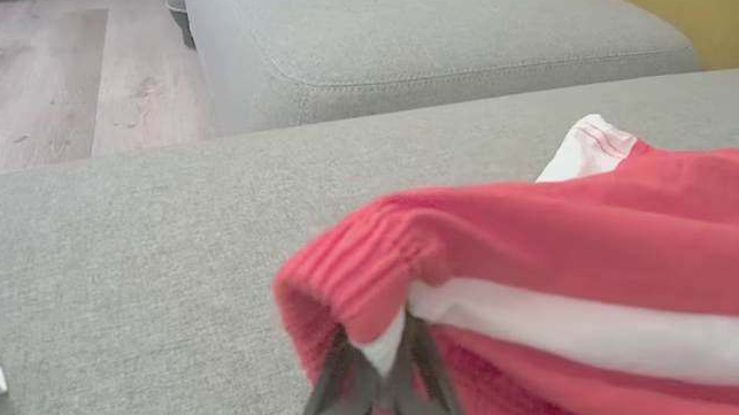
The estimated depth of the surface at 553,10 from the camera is 0.727 meters.
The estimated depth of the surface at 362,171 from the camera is 0.319 meters.
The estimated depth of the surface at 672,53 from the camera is 0.715 meters.
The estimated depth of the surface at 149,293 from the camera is 0.233 meters.
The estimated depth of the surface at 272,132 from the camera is 0.366 meters.
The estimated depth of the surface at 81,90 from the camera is 1.492 meters.
